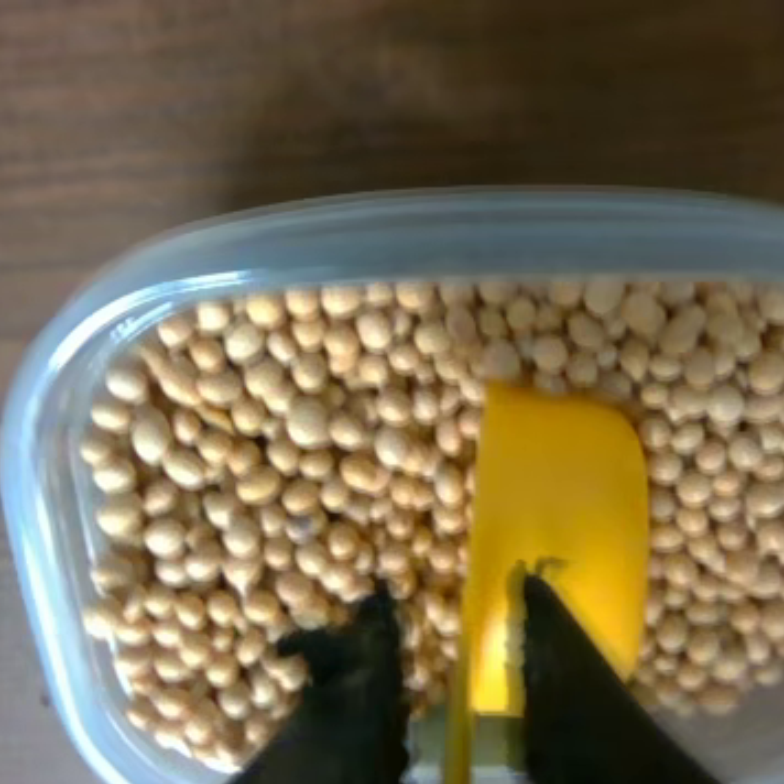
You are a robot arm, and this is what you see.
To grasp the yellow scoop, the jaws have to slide right.
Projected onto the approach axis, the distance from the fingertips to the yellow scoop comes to 0.033m.
